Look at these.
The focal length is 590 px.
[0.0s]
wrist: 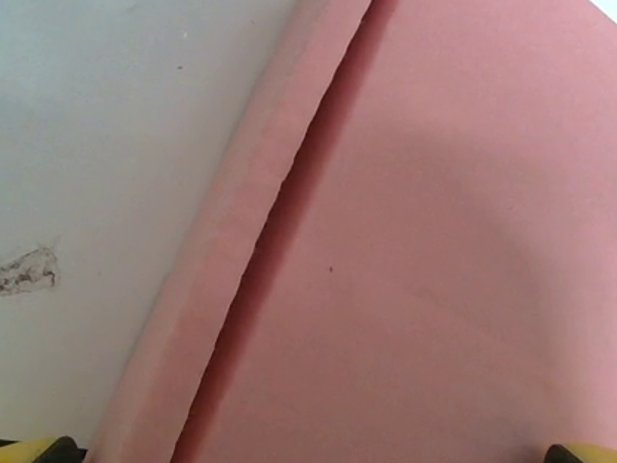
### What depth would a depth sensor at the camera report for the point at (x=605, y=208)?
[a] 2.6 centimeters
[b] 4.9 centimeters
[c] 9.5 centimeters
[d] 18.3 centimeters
[c]

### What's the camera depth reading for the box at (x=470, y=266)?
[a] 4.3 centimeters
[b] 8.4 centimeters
[b]

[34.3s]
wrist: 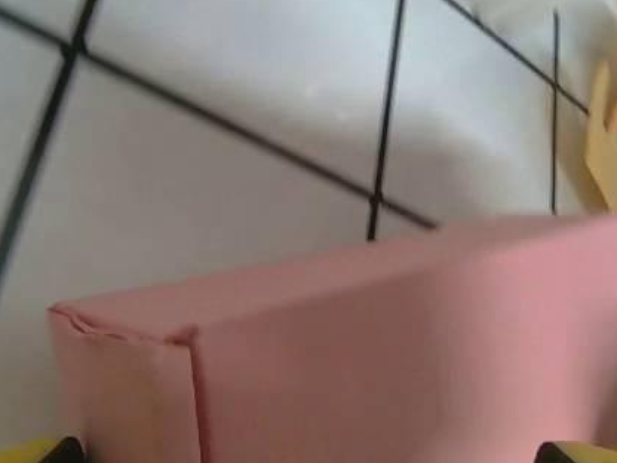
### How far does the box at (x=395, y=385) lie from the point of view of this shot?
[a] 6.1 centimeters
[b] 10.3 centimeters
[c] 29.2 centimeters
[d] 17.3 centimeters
[b]

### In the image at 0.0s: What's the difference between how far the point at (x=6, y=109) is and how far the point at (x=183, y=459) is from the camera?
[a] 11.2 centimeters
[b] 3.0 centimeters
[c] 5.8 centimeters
[b]

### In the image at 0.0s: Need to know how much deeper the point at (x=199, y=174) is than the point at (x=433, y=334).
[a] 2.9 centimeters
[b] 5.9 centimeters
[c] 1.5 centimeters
[a]

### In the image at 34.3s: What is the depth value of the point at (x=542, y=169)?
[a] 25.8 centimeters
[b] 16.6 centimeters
[a]

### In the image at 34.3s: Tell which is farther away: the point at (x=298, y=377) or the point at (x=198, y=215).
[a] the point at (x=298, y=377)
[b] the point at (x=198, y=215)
[b]

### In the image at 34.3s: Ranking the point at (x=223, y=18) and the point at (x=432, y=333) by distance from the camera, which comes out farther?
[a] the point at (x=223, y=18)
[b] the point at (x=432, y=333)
[a]

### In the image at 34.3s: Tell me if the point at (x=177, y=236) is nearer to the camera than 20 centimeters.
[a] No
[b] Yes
[b]

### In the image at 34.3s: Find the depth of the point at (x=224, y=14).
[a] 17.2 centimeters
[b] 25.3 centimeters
[a]

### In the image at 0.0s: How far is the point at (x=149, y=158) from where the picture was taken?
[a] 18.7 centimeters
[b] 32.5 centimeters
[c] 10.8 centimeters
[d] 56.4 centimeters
[c]

